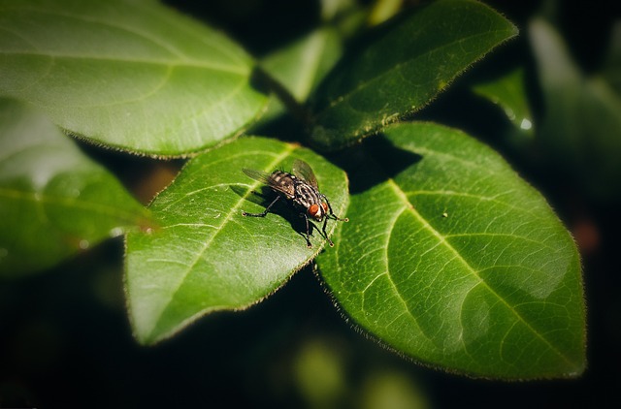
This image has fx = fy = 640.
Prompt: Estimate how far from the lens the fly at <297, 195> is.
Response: approximately 7.7 centimeters

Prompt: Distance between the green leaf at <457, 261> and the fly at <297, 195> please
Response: approximately 2.1 centimeters

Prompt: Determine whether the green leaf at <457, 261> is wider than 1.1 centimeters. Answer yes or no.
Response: yes

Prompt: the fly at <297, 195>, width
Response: approximately 0.8 centimeters

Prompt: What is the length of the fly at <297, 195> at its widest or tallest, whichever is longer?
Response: approximately 1.4 centimeters

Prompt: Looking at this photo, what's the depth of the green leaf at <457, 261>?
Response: approximately 6.8 centimeters

